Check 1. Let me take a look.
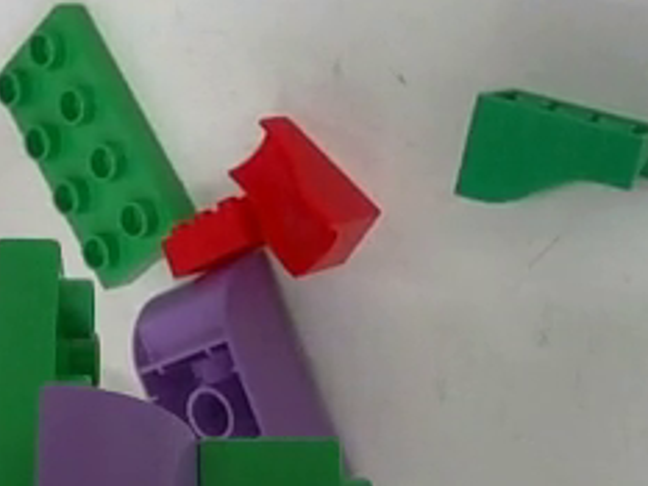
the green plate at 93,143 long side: 63 mm
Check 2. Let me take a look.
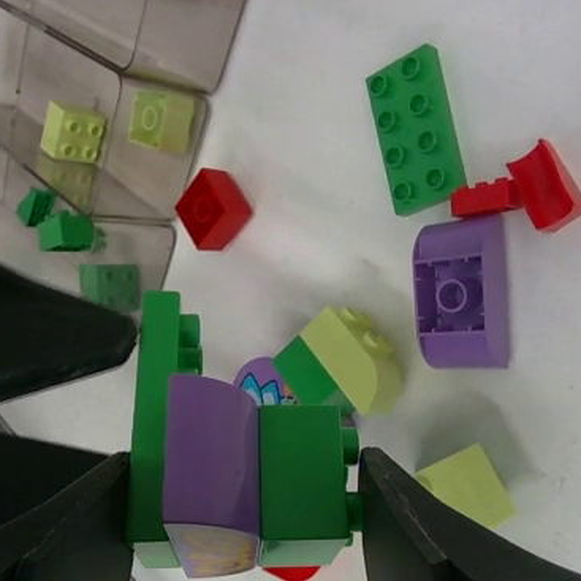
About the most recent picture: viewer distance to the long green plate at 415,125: 264 mm
